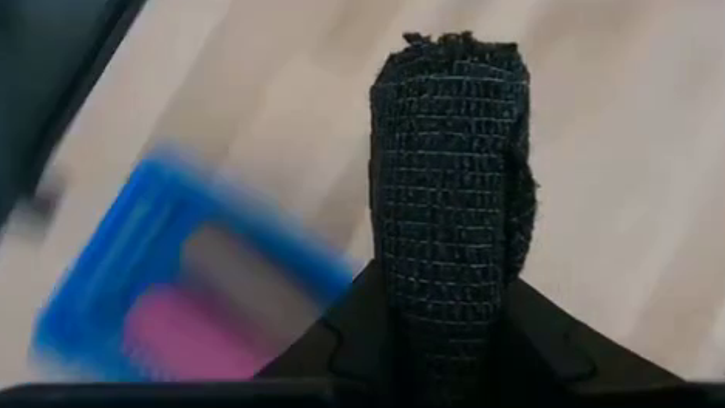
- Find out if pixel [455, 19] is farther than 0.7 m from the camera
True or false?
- false
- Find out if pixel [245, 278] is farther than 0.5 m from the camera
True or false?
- false
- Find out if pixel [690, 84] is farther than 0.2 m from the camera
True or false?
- true
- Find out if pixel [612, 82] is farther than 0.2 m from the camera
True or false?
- true
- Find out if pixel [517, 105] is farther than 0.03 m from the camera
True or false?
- true
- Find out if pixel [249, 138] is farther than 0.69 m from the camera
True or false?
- false
